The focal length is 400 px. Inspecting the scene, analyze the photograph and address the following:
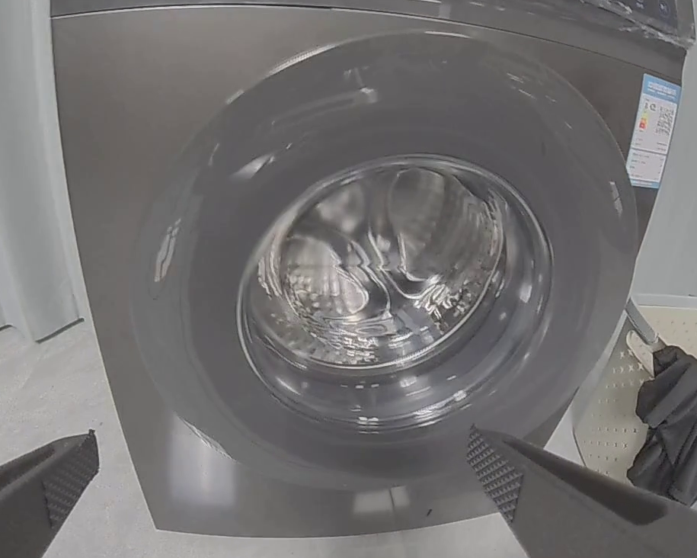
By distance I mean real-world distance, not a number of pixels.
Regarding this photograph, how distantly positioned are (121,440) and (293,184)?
687 mm

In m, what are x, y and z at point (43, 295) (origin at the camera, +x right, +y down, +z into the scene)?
(-0.760, 0.058, 0.820)

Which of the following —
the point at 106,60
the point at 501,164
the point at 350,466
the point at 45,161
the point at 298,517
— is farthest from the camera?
the point at 45,161

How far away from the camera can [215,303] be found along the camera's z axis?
1.036 feet

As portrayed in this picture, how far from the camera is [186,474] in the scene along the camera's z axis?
0.454 meters

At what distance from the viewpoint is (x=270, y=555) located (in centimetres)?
55.5

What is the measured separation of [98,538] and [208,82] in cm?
68.9

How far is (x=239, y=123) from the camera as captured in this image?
24.1cm

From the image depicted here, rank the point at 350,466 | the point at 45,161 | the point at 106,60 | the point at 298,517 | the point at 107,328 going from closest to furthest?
the point at 106,60 < the point at 107,328 < the point at 350,466 < the point at 298,517 < the point at 45,161

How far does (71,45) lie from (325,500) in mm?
592

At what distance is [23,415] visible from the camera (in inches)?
25.78

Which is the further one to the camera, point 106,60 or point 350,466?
point 350,466

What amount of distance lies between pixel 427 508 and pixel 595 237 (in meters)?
0.467

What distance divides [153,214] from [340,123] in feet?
0.484

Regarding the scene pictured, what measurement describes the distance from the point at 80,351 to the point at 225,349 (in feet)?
2.546

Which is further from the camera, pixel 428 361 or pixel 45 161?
pixel 45 161

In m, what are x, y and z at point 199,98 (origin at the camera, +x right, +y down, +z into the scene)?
(-0.104, -0.130, 0.253)

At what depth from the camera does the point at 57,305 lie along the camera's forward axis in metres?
0.861

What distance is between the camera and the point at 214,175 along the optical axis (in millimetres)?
256

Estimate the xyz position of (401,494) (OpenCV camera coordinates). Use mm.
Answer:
(82, 307, 541)

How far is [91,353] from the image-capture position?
861 mm

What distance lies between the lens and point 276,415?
0.390 meters
